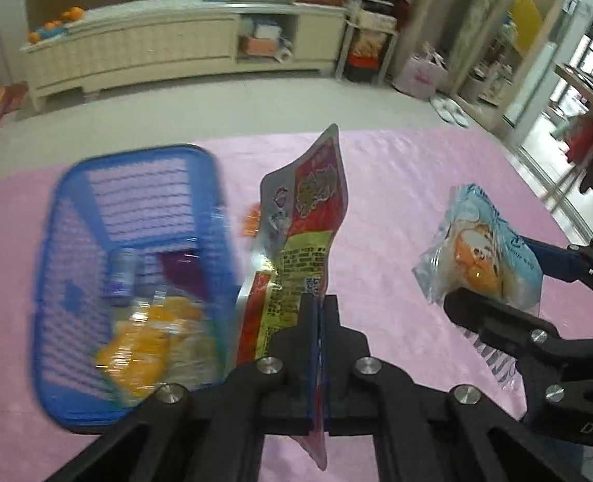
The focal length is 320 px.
<question>Which is farther away in this picture, pixel (430,169) or pixel (173,334)?</question>
<answer>Pixel (430,169).</answer>
<question>Give an estimate of the distance between pixel (430,169) and pixel (523,12). No need to be exact.</question>
<answer>115 in.</answer>
<question>For this photo, is pixel (351,389) or pixel (523,12) closer to the camera?</question>
<answer>Pixel (351,389).</answer>
<question>Depth reading at pixel (192,207)? No need to be exact.</question>
<answer>14 in.</answer>
<question>What depth would a depth sensor at the camera report for pixel (506,455)? No need to be exact.</question>
<answer>2 in.</answer>
<question>the depth at pixel (360,115)? No need to be exact.</question>
<answer>56 in.</answer>
